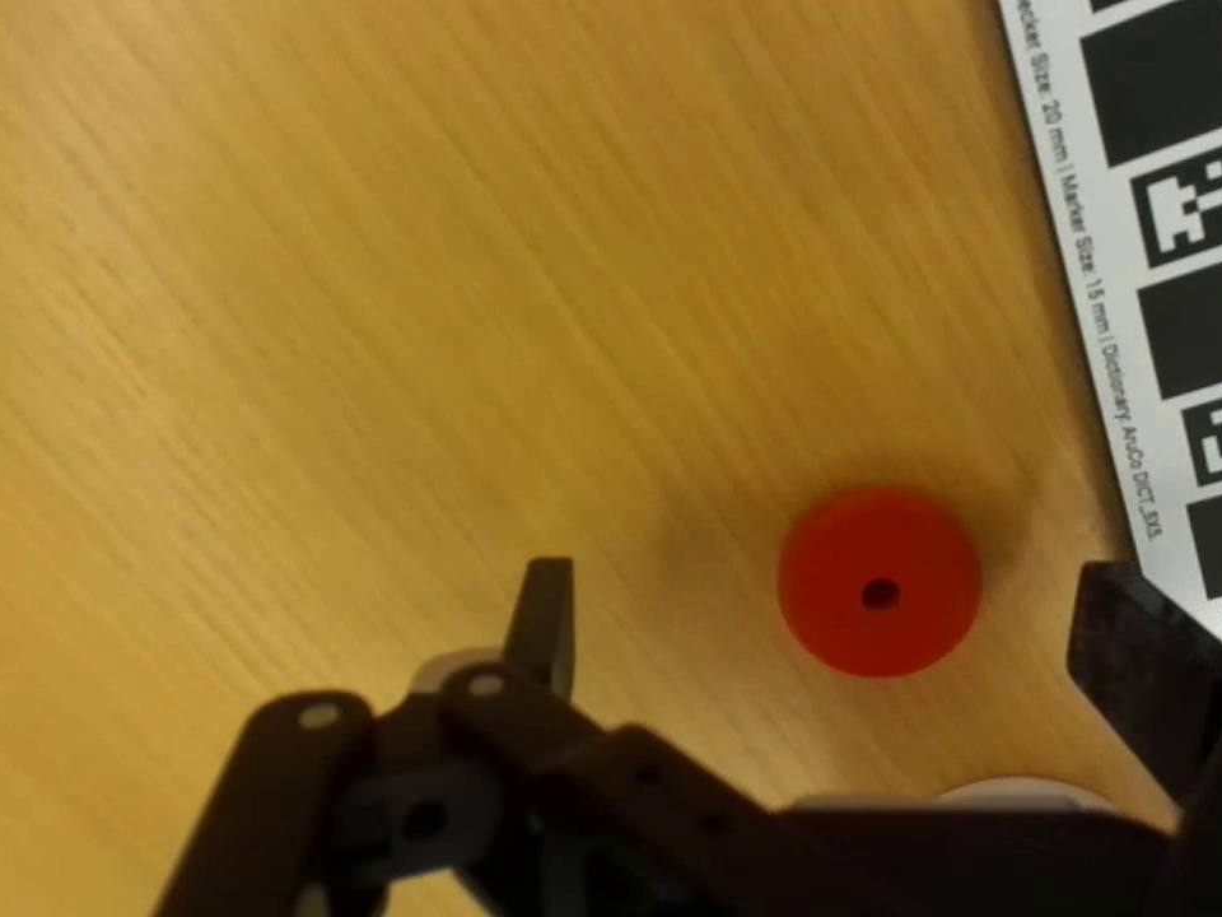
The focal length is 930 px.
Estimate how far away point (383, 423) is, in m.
0.18
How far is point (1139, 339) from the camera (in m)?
0.15
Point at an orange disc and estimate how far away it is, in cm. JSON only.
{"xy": [880, 549], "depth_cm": 16.9}
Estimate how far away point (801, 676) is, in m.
0.19
